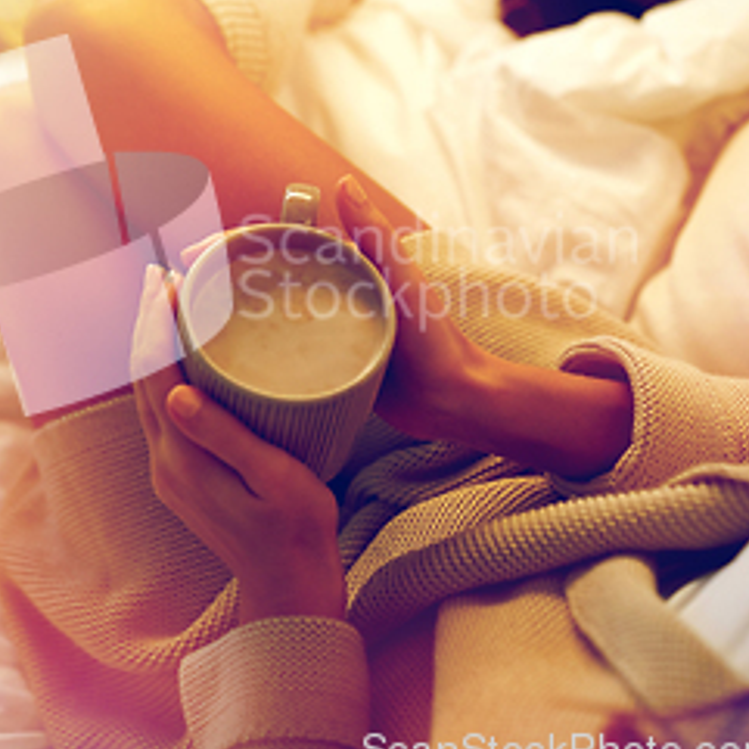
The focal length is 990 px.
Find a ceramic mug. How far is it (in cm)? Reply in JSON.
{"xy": [290, 330], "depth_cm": 34.9}
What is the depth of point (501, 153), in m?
0.577
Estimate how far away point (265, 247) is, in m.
0.356
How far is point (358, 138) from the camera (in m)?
0.608
